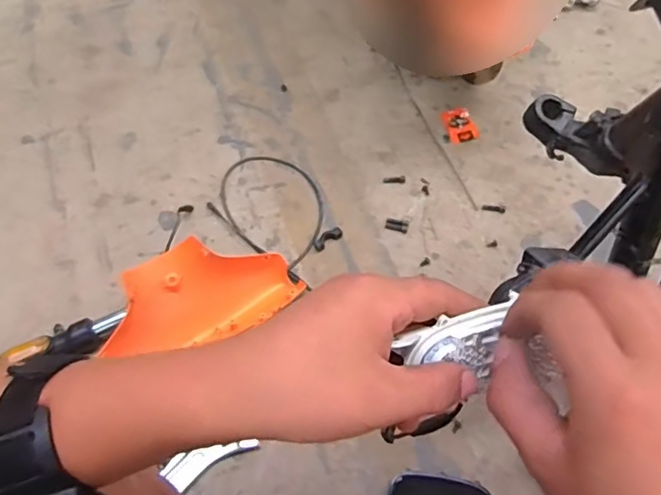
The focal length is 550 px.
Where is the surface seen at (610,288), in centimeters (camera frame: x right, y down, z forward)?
(11.8, 1.7, 23.0)

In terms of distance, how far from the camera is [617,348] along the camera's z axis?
8.37 inches

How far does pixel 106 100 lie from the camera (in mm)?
1065

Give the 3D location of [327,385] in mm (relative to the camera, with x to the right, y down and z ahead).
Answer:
(-1, 61, 241)

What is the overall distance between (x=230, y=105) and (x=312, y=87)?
16.0cm

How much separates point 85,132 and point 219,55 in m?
0.30

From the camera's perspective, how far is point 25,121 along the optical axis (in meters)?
1.04

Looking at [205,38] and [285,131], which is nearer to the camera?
[285,131]

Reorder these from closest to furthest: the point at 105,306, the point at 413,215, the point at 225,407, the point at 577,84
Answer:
the point at 225,407 < the point at 105,306 < the point at 413,215 < the point at 577,84

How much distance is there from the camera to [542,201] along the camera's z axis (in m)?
0.92

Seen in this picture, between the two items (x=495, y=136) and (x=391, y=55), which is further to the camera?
(x=495, y=136)

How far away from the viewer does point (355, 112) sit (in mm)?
1030

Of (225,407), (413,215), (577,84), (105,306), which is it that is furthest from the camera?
(577,84)

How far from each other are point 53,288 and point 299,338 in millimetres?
752

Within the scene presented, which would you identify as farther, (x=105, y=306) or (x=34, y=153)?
(x=34, y=153)

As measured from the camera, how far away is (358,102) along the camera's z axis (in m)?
1.04

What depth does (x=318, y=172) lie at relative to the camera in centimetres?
96.5

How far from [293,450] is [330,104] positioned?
622 millimetres

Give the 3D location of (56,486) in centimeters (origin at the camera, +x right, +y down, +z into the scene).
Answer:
(-12.5, 11.0, 25.2)

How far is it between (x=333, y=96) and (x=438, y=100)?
0.20 m

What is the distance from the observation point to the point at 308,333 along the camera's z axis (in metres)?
0.25

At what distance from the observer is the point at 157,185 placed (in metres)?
0.96

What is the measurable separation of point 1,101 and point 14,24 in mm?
239
